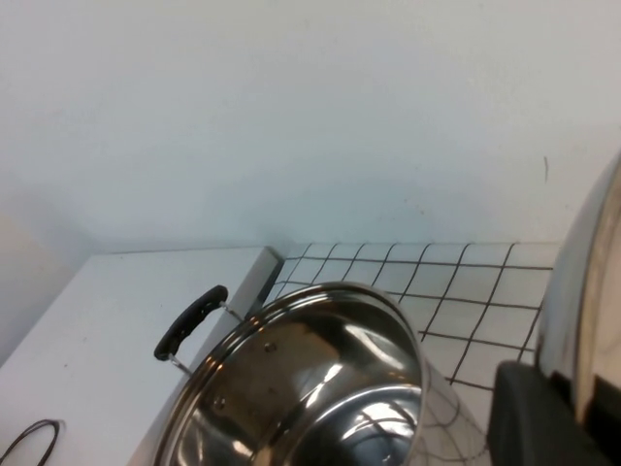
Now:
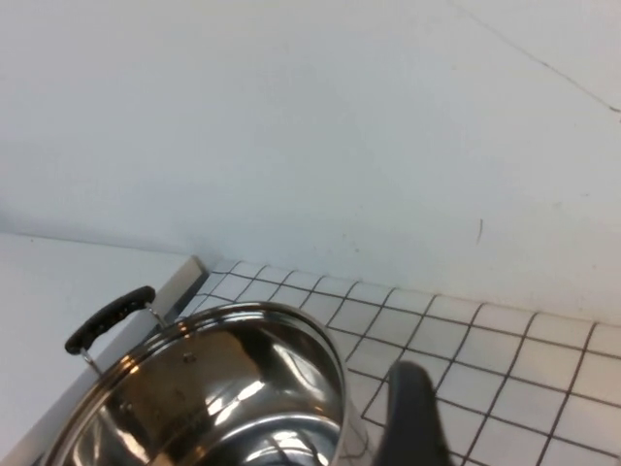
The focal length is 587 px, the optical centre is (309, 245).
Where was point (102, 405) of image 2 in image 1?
[194, 407]
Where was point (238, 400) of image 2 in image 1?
[323, 382]
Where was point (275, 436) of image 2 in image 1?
[366, 410]
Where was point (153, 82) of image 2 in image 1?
[189, 86]
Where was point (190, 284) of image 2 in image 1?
[269, 274]
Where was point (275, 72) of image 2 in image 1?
[297, 49]
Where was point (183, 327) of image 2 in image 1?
[256, 321]
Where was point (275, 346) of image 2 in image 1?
[346, 326]
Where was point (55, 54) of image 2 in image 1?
[98, 80]
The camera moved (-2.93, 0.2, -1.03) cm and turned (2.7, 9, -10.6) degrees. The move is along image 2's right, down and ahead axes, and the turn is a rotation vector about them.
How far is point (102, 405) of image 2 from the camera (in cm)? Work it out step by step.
In image 1: (194, 407)
Lens distortion: small
Corrected for the turn = (194, 407) rotated by (-2.7, -9, 10.6) degrees = (60, 411)
Shift in x = 60 - 102 = -42 px
Pixels from centre = 60 - 309 = -249 px
Depth = (focal length × move right - pixels from centre × move ahead) / shift = (587 × (-2.93) - (-249) × (-1.03)) / (-42) = (-1719.91 - 256.47) / (-42) = -1976.38 / (-42) = 47.1 cm
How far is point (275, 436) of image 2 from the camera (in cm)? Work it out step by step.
In image 1: (366, 410)
Lens distortion: small
Corrected for the turn = (366, 410) rotated by (-2.7, -9, 10.6) degrees = (240, 440)
Shift in x = 240 - 275 = -35 px
Pixels from centre = 240 - 309 = -69 px
Depth = (focal length × move right - pixels from centre × move ahead) / shift = (587 × (-2.93) - (-69) × (-1.03)) / (-35) = (-1719.91 - 71.07) / (-35) = -1790.98 / (-35) = 51.2 cm
